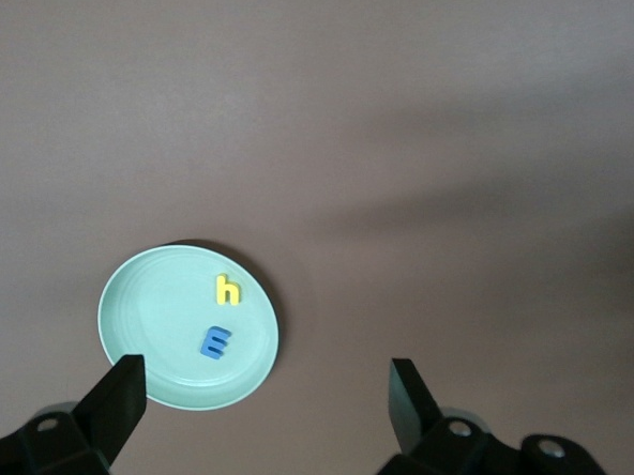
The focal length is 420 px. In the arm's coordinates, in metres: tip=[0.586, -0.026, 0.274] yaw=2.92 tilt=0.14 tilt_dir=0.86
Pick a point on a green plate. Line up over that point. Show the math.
Green plate: pixel (151, 326)
Going straight down, the gripper lands at: (303, 224)
Error right in the image ≈ -0.176 m
Error up in the image ≈ -0.121 m
Image right, in the arm's axes = (cos(yaw), sin(yaw)) = (cos(2.92), sin(2.92)) = (-0.976, 0.220)
Image up, in the arm's axes = (-sin(yaw), cos(yaw)) = (-0.220, -0.976)
Move = error right * image right + error up * image up = -0.176 * (-0.976, 0.220) + (-0.121) * (-0.220, -0.976) = (0.198, 0.079) m
Target = tip + move = (0.586, -0.026) + (0.198, 0.079) = (0.784, 0.053) m
Distance to move = sqrt(0.198^2 + 0.079^2) = 0.213 m
Lined up already (within 0.02 m)? 0.213 >= 0.02, so no
